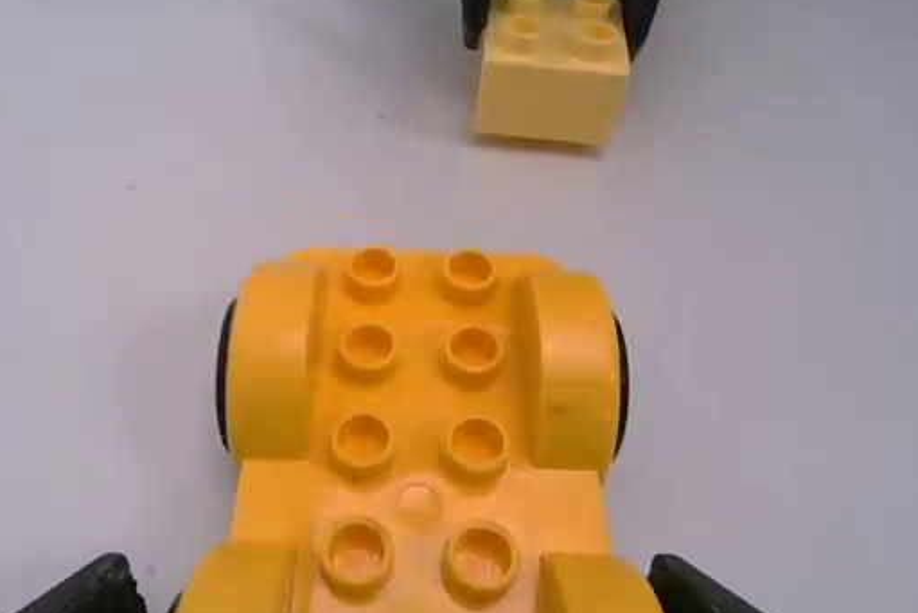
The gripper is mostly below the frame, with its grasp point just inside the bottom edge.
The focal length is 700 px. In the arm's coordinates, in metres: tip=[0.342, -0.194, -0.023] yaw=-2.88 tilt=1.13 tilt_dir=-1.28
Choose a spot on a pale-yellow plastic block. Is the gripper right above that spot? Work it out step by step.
Pale-yellow plastic block: pixel (556, 56)
Going straight down, the gripper lands at: (385, 595)
Error right in the picture: about 0.039 m
Error up in the picture: about 0.115 m
Picture right, in the arm's axes = (cos(yaw), sin(yaw)) = (cos(-2.88), sin(-2.88)) = (-0.966, -0.259)
Picture up, in the arm's axes = (-sin(yaw), cos(yaw)) = (0.259, -0.966)
Move = error right * picture right + error up * picture up = 0.039 * (-0.966, -0.259) + 0.115 * (0.259, -0.966) = (-0.008, -0.121) m
New position = tip + move = (0.342, -0.194) + (-0.008, -0.121) = (0.334, -0.315) m
Distance to move = sqrt((-0.008)^2 + (-0.121)^2) = 0.121 m
Lined up (within 0.02 m)? 0.121 >= 0.02, so no
